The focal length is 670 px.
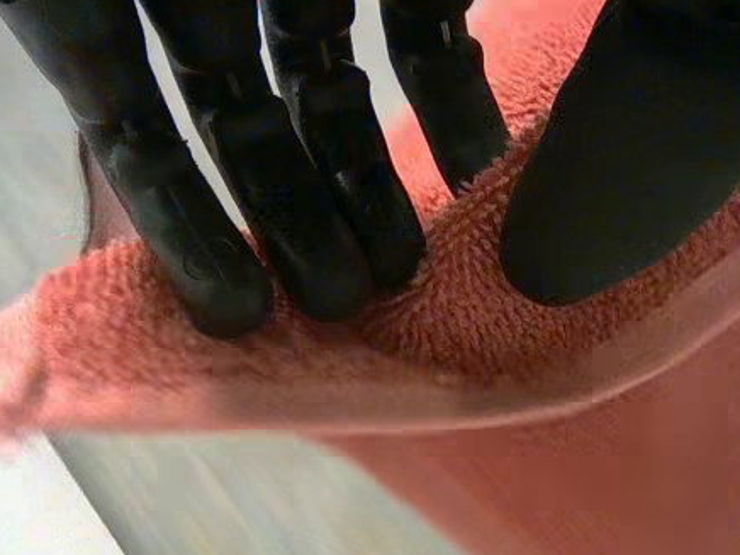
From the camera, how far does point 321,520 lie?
1.920ft

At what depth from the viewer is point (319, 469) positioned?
0.600m

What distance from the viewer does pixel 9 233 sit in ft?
2.504

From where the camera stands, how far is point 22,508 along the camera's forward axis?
2.094ft

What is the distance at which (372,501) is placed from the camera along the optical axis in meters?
0.581
